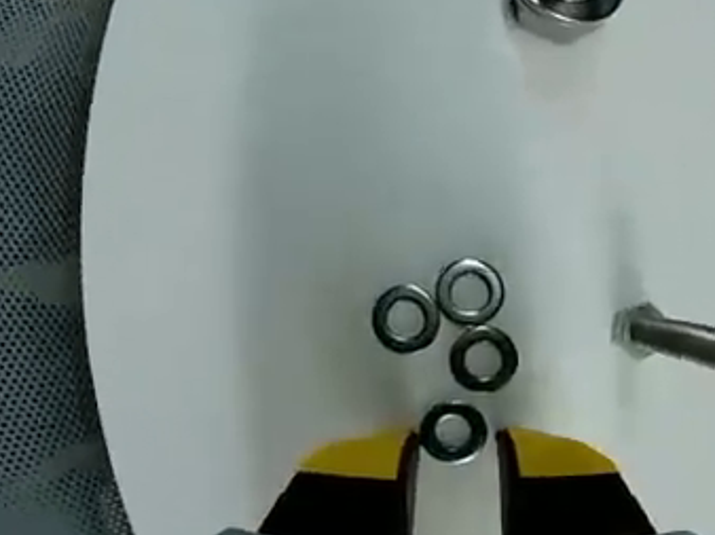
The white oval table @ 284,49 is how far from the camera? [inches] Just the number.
5.4
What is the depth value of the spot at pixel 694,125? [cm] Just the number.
11.0
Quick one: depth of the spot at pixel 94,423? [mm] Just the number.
159
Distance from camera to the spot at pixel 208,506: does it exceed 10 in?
No
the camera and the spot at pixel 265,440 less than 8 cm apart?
No
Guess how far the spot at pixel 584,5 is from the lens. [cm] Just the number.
10.3
